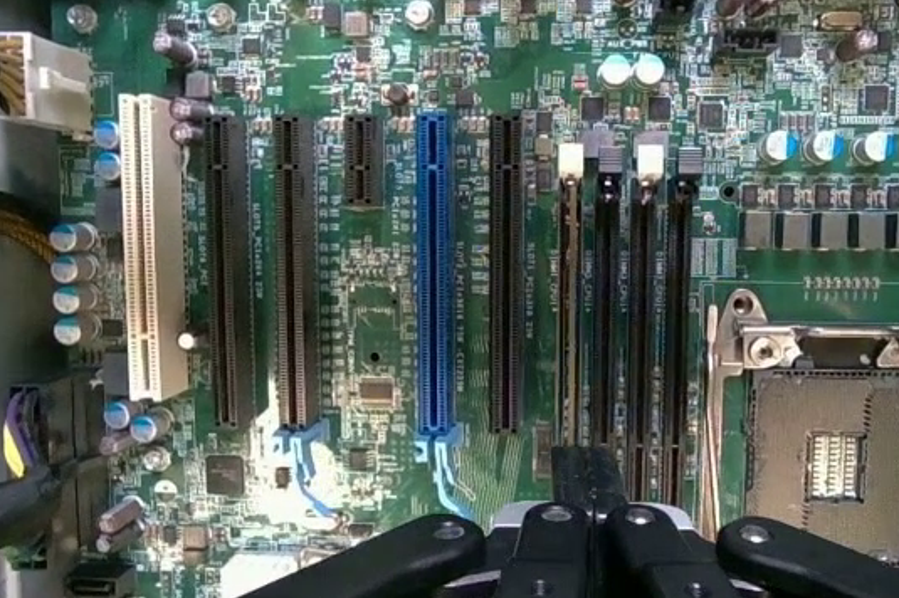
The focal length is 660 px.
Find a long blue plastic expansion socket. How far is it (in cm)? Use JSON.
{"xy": [436, 274], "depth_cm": 18.6}
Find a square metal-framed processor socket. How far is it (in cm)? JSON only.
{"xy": [835, 457], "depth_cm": 19.0}
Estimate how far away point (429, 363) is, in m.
0.186
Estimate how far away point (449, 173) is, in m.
0.184
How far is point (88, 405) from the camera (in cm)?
19.0
